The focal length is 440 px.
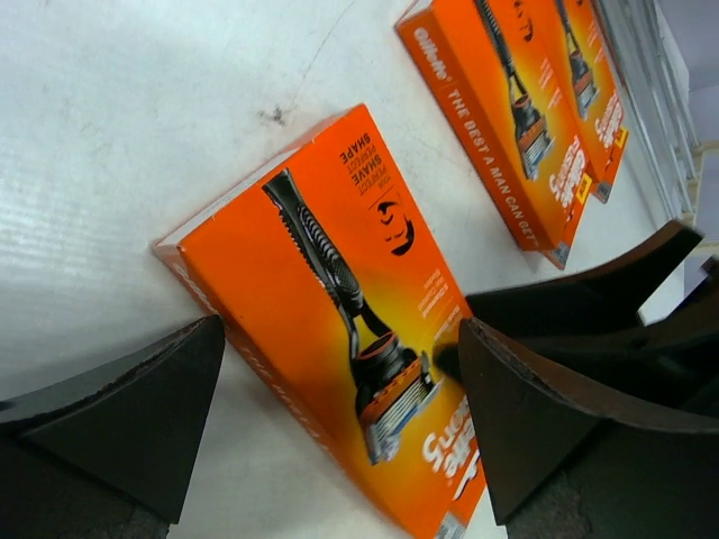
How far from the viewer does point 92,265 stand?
0.441 feet

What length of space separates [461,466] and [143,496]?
0.17 metres

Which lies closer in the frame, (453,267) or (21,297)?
(21,297)

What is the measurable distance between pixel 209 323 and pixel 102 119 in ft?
0.24

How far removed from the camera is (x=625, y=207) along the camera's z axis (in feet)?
1.55

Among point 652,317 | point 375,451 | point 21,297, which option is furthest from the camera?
point 652,317

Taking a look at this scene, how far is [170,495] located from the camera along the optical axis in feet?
0.35

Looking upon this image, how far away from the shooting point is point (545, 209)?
0.29m

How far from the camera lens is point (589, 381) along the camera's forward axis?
9.1cm

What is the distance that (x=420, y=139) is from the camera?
0.24 meters

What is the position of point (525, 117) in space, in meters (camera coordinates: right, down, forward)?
(0.104, -0.097, 0.272)

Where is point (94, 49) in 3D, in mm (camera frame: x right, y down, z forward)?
(-82, -70, 136)

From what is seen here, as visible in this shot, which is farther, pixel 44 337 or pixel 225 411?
pixel 225 411

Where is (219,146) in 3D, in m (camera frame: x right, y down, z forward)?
(-0.051, -0.047, 0.163)

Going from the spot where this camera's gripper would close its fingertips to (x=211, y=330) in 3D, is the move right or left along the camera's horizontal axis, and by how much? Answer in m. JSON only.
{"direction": "left", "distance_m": 0.040}

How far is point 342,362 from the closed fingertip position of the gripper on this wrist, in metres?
0.03

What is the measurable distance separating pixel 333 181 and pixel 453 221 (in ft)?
0.38

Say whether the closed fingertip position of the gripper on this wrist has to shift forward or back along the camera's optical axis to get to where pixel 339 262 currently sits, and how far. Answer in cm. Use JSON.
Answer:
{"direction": "forward", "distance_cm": 1.9}

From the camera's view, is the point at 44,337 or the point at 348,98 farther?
the point at 348,98

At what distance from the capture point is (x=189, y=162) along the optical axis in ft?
0.51

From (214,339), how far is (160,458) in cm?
4.4

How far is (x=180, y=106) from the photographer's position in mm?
153

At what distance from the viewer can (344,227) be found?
0.17 metres

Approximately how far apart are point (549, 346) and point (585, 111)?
242mm

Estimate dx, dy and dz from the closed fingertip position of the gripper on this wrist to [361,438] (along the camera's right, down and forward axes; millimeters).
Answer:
(7, 48, 25)

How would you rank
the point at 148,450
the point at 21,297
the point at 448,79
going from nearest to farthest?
the point at 148,450 → the point at 21,297 → the point at 448,79

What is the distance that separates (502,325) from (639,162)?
39.1 cm
